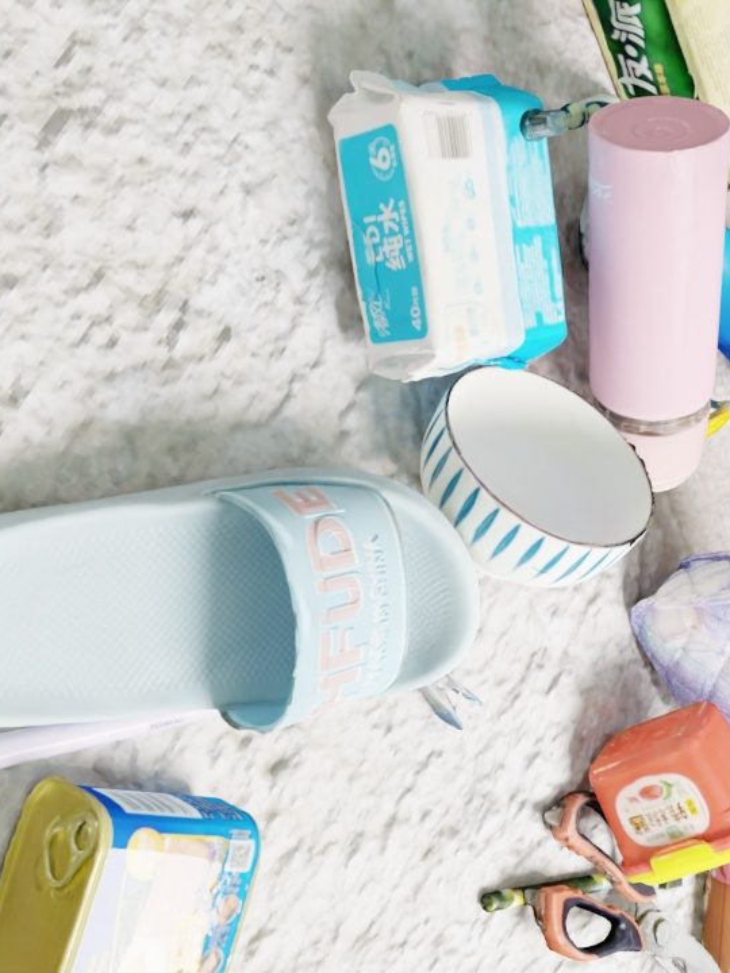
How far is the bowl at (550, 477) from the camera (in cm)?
60.7
